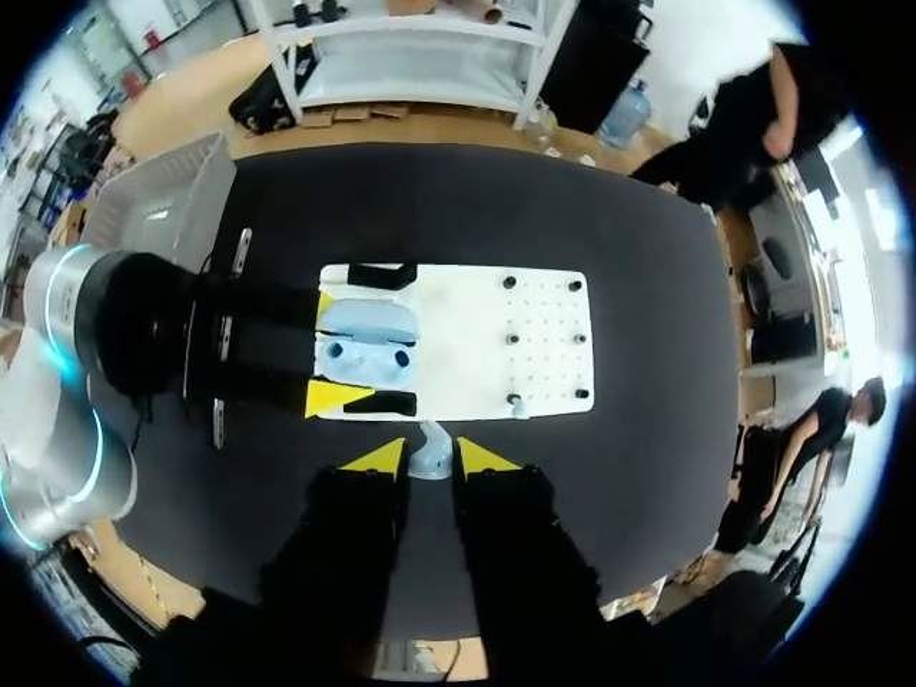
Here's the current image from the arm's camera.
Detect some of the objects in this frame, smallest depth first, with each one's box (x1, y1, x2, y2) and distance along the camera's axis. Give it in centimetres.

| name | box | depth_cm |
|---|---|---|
| white pegboard | [319, 265, 594, 421] | 30.5 |
| blue water jug | [598, 80, 651, 149] | 95.6 |
| cardboard box | [299, 110, 333, 129] | 113.1 |
| cardboard box | [333, 104, 371, 122] | 113.9 |
| cardboard box | [371, 103, 409, 119] | 114.8 |

